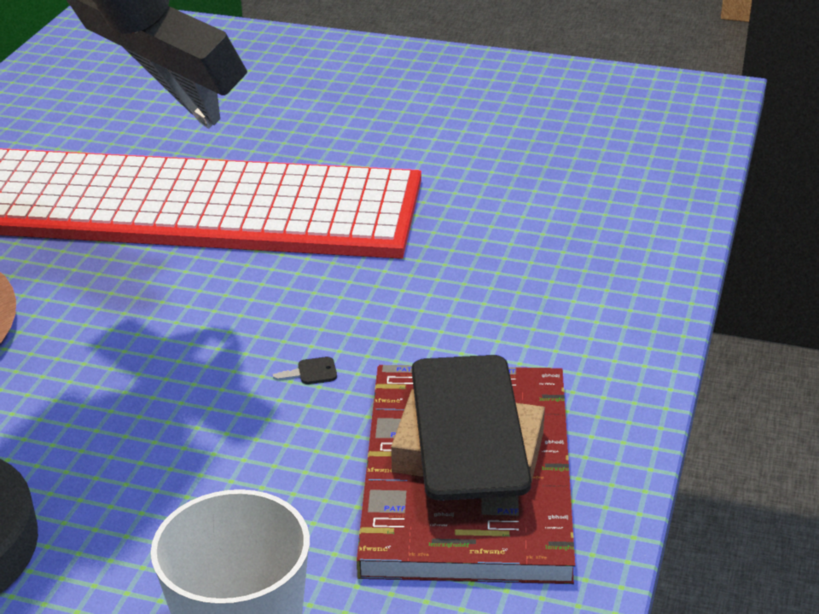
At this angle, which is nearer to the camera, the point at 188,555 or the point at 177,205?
the point at 188,555

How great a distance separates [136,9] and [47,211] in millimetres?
357

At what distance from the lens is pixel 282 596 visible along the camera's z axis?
77.1cm

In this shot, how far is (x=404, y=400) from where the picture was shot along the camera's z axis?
40.35 inches

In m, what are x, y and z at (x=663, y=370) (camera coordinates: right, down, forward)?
(0.192, 0.048, 1.076)

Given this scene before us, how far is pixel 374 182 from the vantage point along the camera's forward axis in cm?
127.6

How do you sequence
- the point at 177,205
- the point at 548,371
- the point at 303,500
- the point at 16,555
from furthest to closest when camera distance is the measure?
the point at 177,205 > the point at 548,371 > the point at 303,500 > the point at 16,555

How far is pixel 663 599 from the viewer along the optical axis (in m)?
1.741

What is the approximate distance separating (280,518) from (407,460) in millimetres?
153

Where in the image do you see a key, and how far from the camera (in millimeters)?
(311,371), 1076 millimeters

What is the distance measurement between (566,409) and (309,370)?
7.69 inches

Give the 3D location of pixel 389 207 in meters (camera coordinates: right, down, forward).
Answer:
(-0.017, -0.086, 1.240)

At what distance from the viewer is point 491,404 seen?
0.969 meters

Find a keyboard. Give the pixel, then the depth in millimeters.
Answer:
[207,203], 1256 millimeters

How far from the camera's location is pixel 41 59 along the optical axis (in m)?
1.531

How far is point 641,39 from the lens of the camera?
9.950ft

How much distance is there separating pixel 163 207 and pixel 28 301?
0.154 meters

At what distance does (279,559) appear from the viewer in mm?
834
